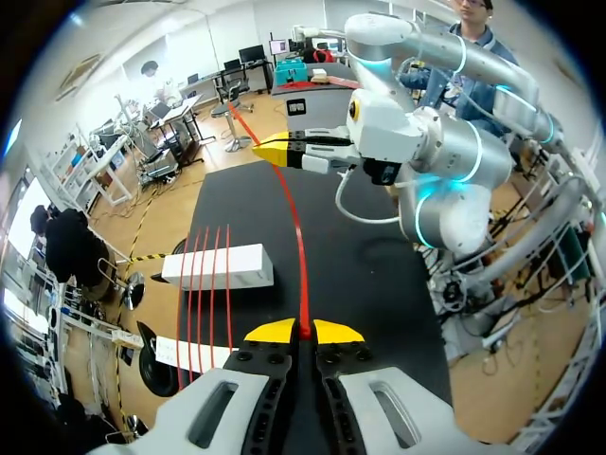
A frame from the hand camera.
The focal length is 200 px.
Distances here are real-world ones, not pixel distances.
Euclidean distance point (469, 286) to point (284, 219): 1101 mm
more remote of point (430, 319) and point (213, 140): point (213, 140)
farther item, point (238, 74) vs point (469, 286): point (238, 74)
